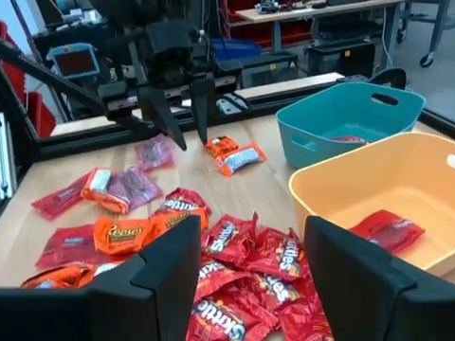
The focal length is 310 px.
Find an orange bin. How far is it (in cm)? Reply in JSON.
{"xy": [414, 175], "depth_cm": 38.7}
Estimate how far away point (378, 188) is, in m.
0.392
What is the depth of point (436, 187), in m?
0.370
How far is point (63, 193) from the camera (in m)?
0.484
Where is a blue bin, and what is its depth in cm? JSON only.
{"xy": [342, 112], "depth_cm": 55.5}
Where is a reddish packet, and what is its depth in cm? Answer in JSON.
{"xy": [391, 231], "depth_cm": 33.6}
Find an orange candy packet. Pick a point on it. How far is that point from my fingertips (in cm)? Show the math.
Where the fingertips would meet: pixel (255, 224), depth ≈ 10.9 cm
Orange candy packet: pixel (119, 235), depth ≈ 37.4 cm
Forward = object depth - fingertip depth = 37.4 - 10.9 = 26.5 cm
Right of the fingertips ≈ -13.9 cm
Down from the fingertips ≈ 5.8 cm
Total distance = √(forward² + right² + down²) = √(26.5² + (-13.9)² + 5.8²) = 30.5 cm
